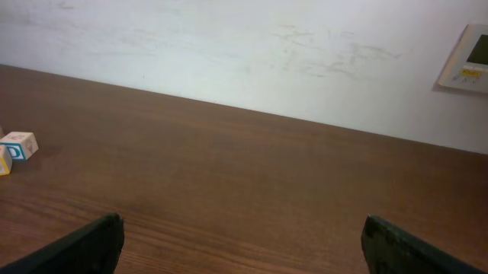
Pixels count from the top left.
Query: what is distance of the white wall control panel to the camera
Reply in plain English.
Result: Looking through the camera, the white wall control panel is about 50.7 cm away.
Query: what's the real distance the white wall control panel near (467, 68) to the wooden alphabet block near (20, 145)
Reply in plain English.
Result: The estimated distance from the wooden alphabet block near (20, 145) to the white wall control panel near (467, 68) is 80.9 cm.
